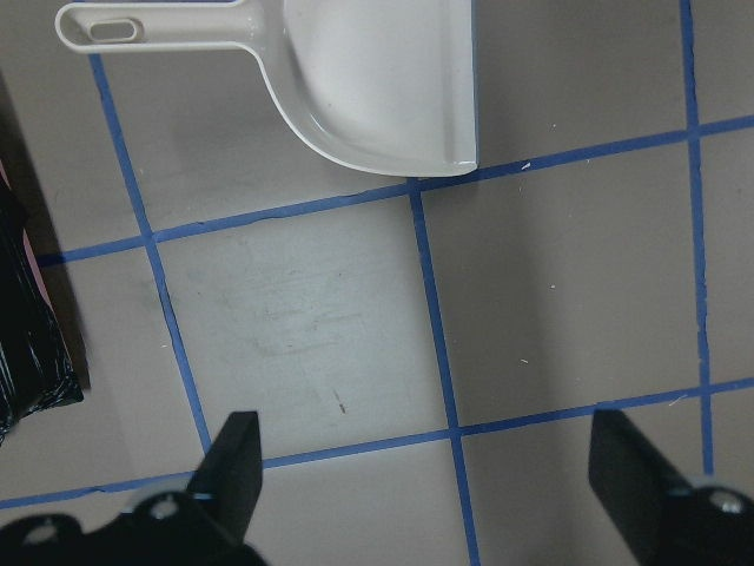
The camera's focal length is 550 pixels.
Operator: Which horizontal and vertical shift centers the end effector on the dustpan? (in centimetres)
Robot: left by 3.2 centimeters and up by 14.2 centimeters
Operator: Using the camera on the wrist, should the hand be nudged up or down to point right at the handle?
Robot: up
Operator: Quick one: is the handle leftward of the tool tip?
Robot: yes
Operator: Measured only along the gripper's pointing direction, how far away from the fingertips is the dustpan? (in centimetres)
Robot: 32.5 centimeters
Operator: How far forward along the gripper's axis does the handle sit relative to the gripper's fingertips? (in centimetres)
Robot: 25.8 centimeters
